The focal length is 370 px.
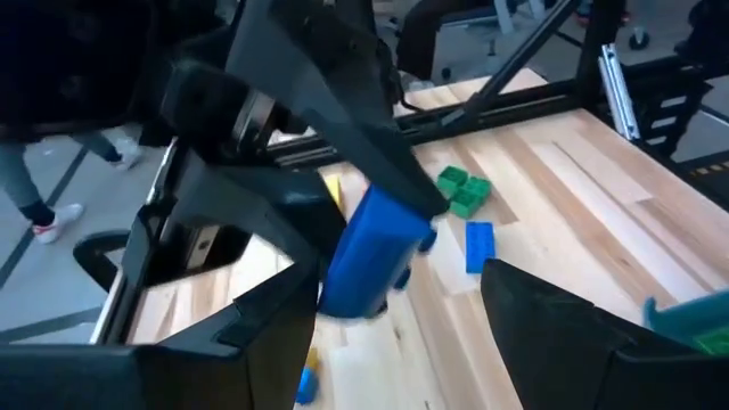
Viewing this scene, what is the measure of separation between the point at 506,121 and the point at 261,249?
454 mm

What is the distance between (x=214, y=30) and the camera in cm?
12.6

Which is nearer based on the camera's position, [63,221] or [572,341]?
[572,341]

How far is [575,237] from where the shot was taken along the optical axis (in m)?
0.44

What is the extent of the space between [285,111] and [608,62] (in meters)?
0.61

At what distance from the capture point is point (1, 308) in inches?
63.52

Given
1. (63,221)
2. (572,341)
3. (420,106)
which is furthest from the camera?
(63,221)

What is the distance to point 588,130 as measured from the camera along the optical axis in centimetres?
59.0

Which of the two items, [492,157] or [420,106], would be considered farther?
[420,106]

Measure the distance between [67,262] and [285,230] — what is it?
86.35 inches

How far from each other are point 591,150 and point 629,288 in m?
0.25

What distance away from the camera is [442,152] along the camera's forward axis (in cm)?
60.1

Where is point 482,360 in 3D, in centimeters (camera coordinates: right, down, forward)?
(10.9, 14.5, 34.9)

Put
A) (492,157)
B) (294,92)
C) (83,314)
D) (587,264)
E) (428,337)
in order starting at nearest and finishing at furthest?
(294,92), (428,337), (587,264), (492,157), (83,314)

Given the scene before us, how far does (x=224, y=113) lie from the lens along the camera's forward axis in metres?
0.14

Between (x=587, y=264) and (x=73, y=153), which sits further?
(x=73, y=153)

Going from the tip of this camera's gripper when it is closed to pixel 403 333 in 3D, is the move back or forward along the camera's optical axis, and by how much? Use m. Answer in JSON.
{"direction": "forward", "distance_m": 0.271}

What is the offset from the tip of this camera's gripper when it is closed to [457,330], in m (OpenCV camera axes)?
(0.081, 0.106, 0.265)

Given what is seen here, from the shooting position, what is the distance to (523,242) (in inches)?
17.55

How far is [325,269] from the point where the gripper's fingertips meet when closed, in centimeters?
2.5

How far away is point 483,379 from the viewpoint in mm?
336

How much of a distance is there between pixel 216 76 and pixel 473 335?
1.101 feet

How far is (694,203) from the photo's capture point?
17.79 inches

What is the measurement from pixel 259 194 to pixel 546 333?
95mm

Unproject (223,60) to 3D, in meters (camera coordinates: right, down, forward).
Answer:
(-0.051, -0.052, 0.130)

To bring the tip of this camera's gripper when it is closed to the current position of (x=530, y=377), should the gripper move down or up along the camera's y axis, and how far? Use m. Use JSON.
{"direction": "down", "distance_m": 0.018}

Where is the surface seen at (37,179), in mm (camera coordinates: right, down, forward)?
(-2152, -189, 2372)
